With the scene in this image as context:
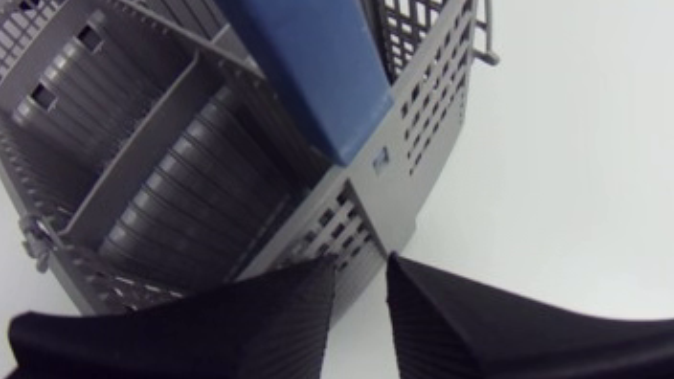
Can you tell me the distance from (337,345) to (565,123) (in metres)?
0.16

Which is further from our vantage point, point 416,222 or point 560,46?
point 560,46

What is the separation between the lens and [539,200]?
0.632 feet

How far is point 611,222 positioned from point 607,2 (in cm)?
14.8

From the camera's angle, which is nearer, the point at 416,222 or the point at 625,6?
the point at 416,222

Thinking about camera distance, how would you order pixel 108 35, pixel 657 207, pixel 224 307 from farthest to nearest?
pixel 108 35, pixel 657 207, pixel 224 307

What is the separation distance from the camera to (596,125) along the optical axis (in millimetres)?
197

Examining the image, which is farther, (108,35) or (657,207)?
(108,35)

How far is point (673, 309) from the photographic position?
0.16m

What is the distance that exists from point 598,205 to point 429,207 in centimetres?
8.4

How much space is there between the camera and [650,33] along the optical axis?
0.21 meters

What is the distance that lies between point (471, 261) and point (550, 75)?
0.368 ft

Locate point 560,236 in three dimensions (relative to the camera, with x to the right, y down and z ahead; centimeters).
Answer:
(10.4, 2.4, 18.4)

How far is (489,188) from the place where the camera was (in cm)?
20.0

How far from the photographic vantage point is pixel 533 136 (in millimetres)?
204

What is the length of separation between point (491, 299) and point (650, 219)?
170 millimetres

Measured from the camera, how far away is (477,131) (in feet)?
0.69

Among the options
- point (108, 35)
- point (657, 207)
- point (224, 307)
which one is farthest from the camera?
point (108, 35)

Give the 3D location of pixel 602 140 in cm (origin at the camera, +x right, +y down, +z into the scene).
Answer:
(13.6, -2.3, 19.4)

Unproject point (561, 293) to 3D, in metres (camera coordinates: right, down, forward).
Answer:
(0.101, 0.050, 0.176)

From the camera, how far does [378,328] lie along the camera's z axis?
0.622ft

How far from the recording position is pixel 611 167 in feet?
0.62

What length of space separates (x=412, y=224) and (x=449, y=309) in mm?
128
